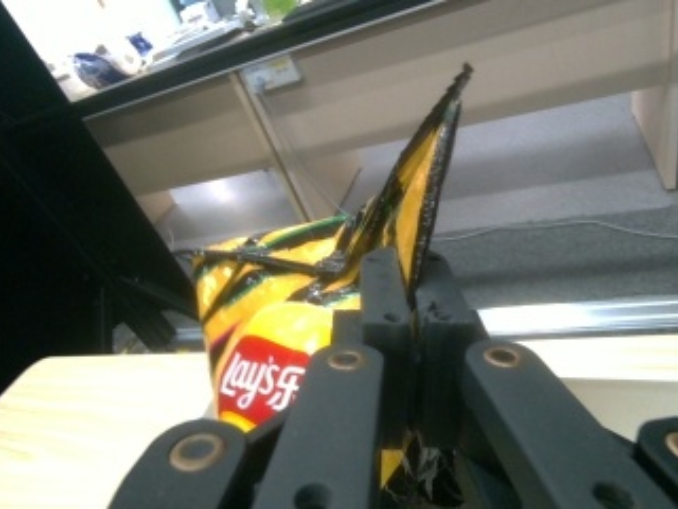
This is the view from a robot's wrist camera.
> What distance is the point at (170, 219) from the camera at?
That's 2.48 metres.
> how far is it the point at (268, 85) to the point at (123, 100)
Roughly 0.49 metres.
> what is distance between the point at (24, 382) and the point at (255, 194)
It's about 1.89 metres.
> Say how far the point at (145, 289) is from the point at (418, 77).
About 1.02 metres.
> is the point at (123, 100) closer than 0.4 metres to the camera
(yes/no)
No.
> What's the camera's distance to the point at (268, 85)?
Somewhere near 1.42 metres.
> What is the depth value of the point at (145, 289)?
1.42 metres.
> Please identify which of the point at (255, 194) and the point at (24, 382) is nearest the camera.
It looks like the point at (24, 382) is nearer.
